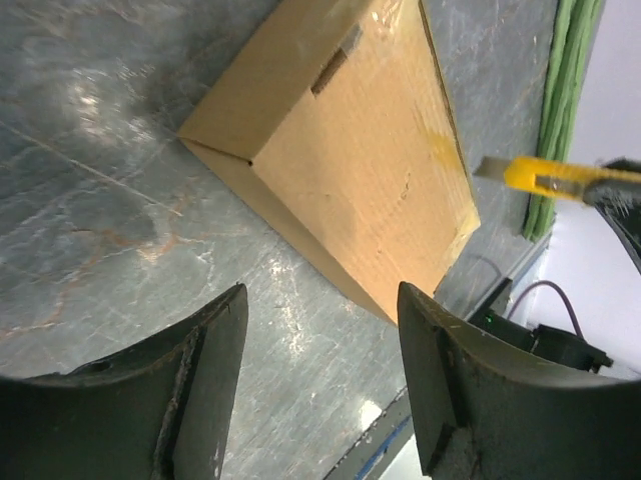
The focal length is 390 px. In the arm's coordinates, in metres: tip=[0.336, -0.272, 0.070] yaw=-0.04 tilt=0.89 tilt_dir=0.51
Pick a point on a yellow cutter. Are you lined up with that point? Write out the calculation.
Yellow cutter: pixel (531, 174)
Spot straight below the gripper: (228, 244)
Gap right in the picture ≈ 0.147 m
Gap up in the picture ≈ 0.020 m
Picture right, in the arm's axes = (cos(yaw), sin(yaw)) = (cos(-0.04), sin(-0.04)) = (0.999, -0.040)
Picture up, in the arm's axes = (-sin(yaw), cos(yaw)) = (0.040, 0.999)
Move = gap right × picture right + gap up × picture up = 0.147 × (0.999, -0.040) + 0.020 × (0.040, 0.999) = (0.148, 0.014) m
New position = tip + move = (0.336, -0.272) + (0.148, 0.014) = (0.484, -0.258) m
Distance to move = √(0.148² + 0.014²) = 0.149 m
Lined up (within 0.02 m)? 0.149 ≥ 0.02, so no
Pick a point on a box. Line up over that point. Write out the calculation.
Box: pixel (326, 125)
Spot straight below the gripper: (228, 244)
Gap right in the picture ≈ 0.010 m
Gap up in the picture ≈ 0.059 m
Picture right, in the arm's axes = (cos(yaw), sin(yaw)) = (cos(-0.04), sin(-0.04)) = (0.999, -0.040)
Picture up, in the arm's axes = (-sin(yaw), cos(yaw)) = (0.040, 0.999)
Move = gap right × picture right + gap up × picture up = 0.010 × (0.999, -0.040) + 0.059 × (0.040, 0.999) = (0.012, 0.059) m
New position = tip + move = (0.336, -0.272) + (0.012, 0.059) = (0.348, -0.213) m
Distance to move = √(0.012² + 0.059²) = 0.060 m
Lined up before the move (within 0.02 m)? 0.060 ≥ 0.02, so no
